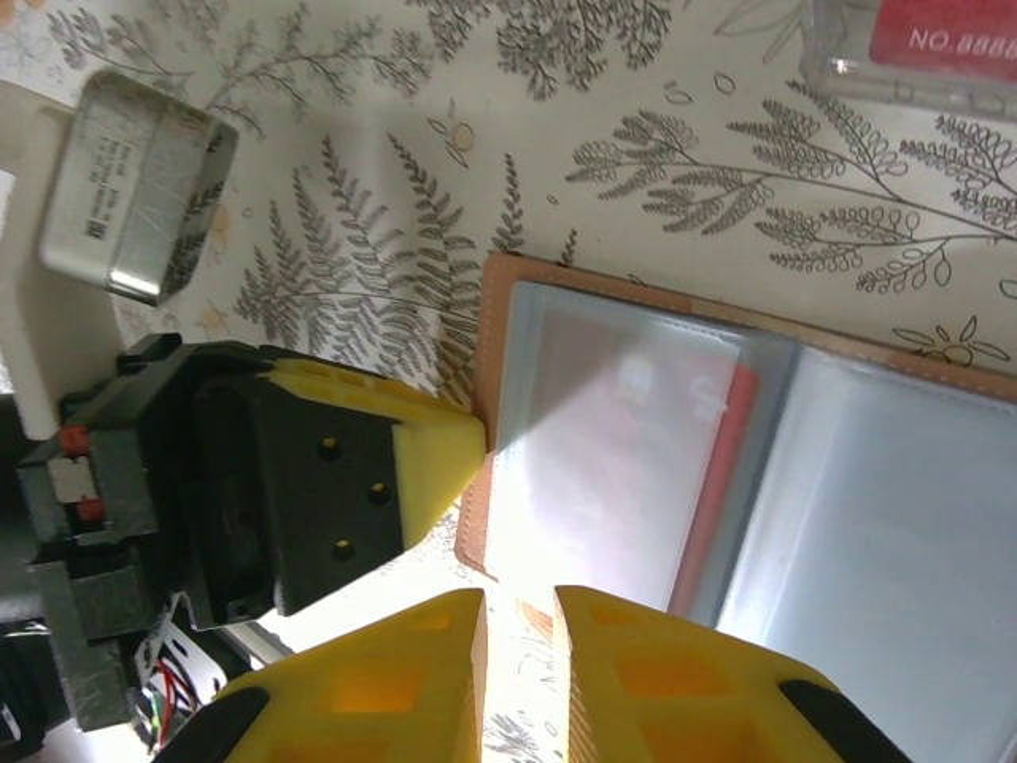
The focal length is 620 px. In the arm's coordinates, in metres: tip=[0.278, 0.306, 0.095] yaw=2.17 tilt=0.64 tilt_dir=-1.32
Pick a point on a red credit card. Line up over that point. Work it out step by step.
Red credit card: at (965, 38)
Spot straight below the gripper: (681, 472)
Error right in the picture ≈ 0.045 m
Error up in the picture ≈ 0.085 m
Picture right, in the arm's axes = (cos(yaw), sin(yaw)) = (cos(2.17), sin(2.17)) = (-0.564, 0.826)
Picture up, in the arm's axes = (-sin(yaw), cos(yaw)) = (-0.826, -0.564)
Move = error right × picture right + error up × picture up = 0.045 × (-0.564, 0.826) + 0.085 × (-0.826, -0.564) = (-0.096, -0.011) m
Target = tip + move = (0.278, 0.306) + (-0.096, -0.011) = (0.182, 0.295) m
Length of the move = √((-0.096)² + (-0.011)²) = 0.097 m
Lined up to begin with (within 0.02 m)? 0.097 ≥ 0.02, so no
